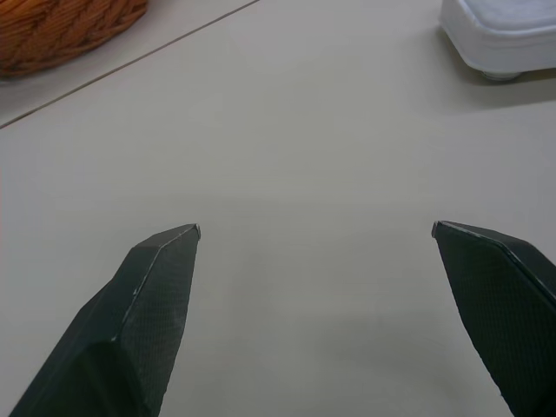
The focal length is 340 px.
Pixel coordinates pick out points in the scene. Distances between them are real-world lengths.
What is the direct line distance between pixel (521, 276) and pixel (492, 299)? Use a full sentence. The direct distance between pixel (521, 276) and pixel (492, 299) works out to 0.012m.
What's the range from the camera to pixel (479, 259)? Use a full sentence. Pixel (479, 259) is at a depth of 0.078m.
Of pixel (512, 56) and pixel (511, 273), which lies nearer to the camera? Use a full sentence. The nearer to the camera, of pixel (512, 56) and pixel (511, 273), is pixel (511, 273).
